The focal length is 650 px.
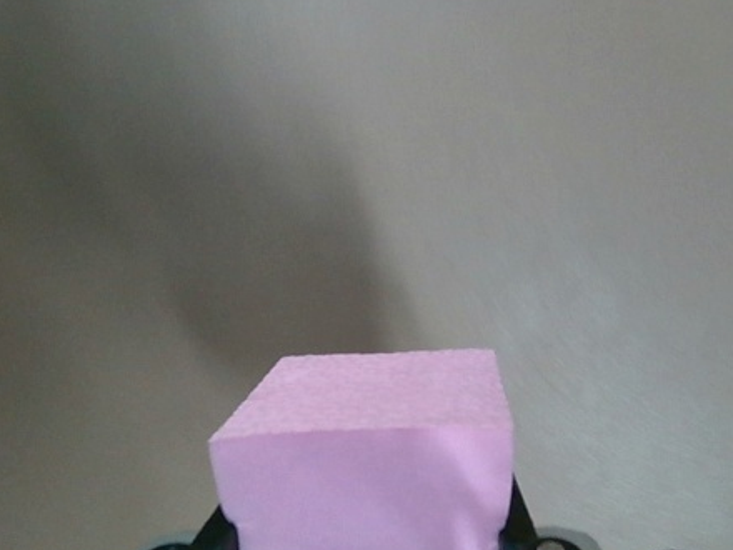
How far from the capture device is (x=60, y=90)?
27.4 cm

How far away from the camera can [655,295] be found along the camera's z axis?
266mm

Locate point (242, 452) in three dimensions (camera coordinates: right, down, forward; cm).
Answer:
(-2.3, 3.3, 12.5)

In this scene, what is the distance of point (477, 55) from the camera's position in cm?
26.5

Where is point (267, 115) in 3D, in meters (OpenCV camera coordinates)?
(-0.041, -0.066, 0.269)

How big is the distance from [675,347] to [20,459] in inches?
11.07

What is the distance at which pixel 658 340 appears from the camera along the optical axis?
0.874 ft

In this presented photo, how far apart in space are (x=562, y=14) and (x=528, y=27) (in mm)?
16

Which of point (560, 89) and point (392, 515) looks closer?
point (392, 515)

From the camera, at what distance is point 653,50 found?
0.262m

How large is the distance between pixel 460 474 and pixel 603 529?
0.187m

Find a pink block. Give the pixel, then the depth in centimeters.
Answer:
(367, 517), 12.3 centimeters

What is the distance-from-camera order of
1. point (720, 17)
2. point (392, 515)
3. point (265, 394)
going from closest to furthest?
point (392, 515) → point (265, 394) → point (720, 17)

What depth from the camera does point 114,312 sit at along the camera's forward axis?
0.278 m

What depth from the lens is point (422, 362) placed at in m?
0.168

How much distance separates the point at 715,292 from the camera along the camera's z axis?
264 millimetres

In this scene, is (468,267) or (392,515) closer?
(392,515)

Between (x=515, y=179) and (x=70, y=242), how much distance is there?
187mm
